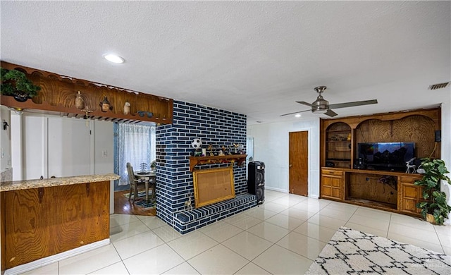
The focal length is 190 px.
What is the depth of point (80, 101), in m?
2.500
